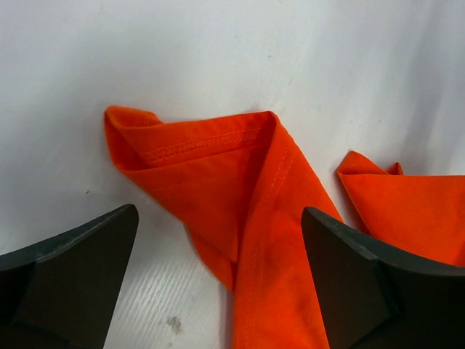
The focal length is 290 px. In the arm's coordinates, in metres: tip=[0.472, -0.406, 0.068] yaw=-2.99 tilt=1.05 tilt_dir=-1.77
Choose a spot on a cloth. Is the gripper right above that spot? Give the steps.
Cloth: pixel (233, 176)
Where the gripper would land: (201, 209)
Gap right in the picture ≈ 0.021 m
Gap up in the picture ≈ 0.020 m
Picture right, in the arm's axes = (cos(yaw), sin(yaw)) = (cos(-2.99), sin(-2.99)) = (-0.989, -0.151)
Picture up, in the arm's axes = (-sin(yaw), cos(yaw)) = (0.151, -0.989)
Move = gap right * picture right + gap up * picture up = 0.021 * (-0.989, -0.151) + 0.020 * (0.151, -0.989) = (-0.018, -0.023) m
Goal = tip + move = (0.472, -0.406) + (-0.018, -0.023) = (0.454, -0.429) m
Distance to move = sqrt((-0.018)^2 + (-0.023)^2) = 0.029 m
Lined up (within 0.02 m)? 0.029 >= 0.02, so no
